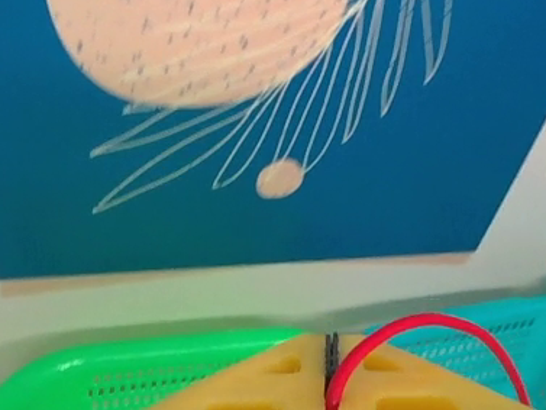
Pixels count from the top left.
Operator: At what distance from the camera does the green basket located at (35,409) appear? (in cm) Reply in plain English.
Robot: From where the picture was taken, the green basket located at (35,409) is about 39.1cm away.
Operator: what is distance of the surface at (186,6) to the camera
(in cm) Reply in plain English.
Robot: The depth of the surface at (186,6) is 32.0cm.
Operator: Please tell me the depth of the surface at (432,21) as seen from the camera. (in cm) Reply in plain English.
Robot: The z-distance from the camera to the surface at (432,21) is 37.0cm.
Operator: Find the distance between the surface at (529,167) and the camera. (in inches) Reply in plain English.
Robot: From where the picture was taken, the surface at (529,167) is about 19.5in away.
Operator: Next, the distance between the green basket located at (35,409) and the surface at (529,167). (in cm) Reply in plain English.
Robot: The segment joining the green basket located at (35,409) and the surface at (529,167) has a length of 42.9cm.
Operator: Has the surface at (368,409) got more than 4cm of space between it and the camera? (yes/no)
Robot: yes
